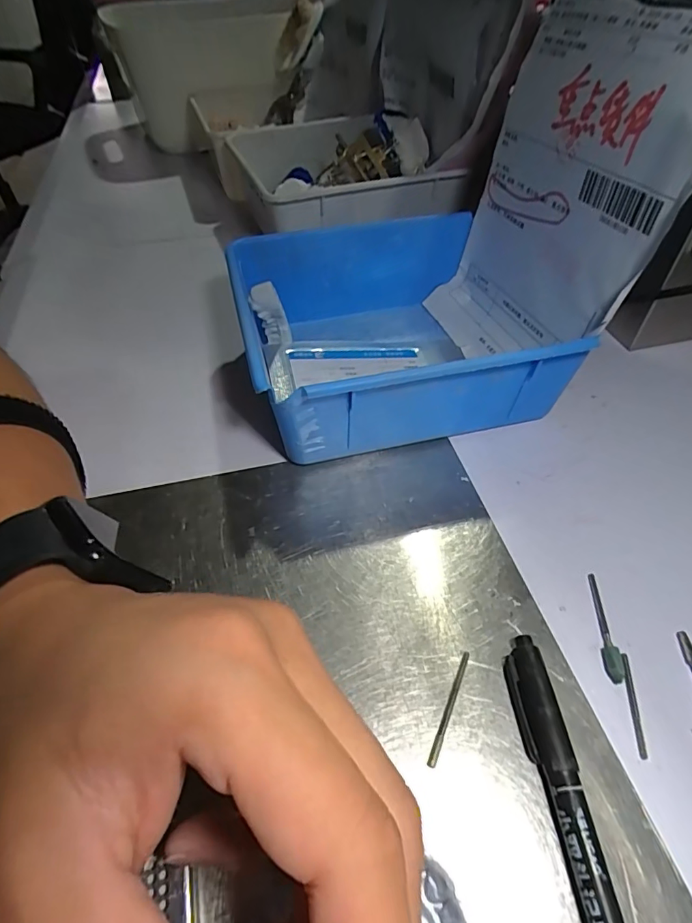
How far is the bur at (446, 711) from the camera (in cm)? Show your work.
Edges: (466, 651), (430, 768)
True size ≈ 4.6 cm
Apparent size = √((466 - 430)² + (768 - 651)²) = 122 px
Focal length ≈ 480 px
Depth = focal length × true size / apparent size = 480 × 4.6 / 122 = 18.1 cm
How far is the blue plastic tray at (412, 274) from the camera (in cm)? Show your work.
Edges: (268, 400), (595, 336)
True size ≈ 19.8 cm
Apparent size = √((595 - 268)² + (400 - 336)²) = 333 px
Depth = focal length × true size / apparent size = 480 × 19.8 / 333 = 28.5 cm
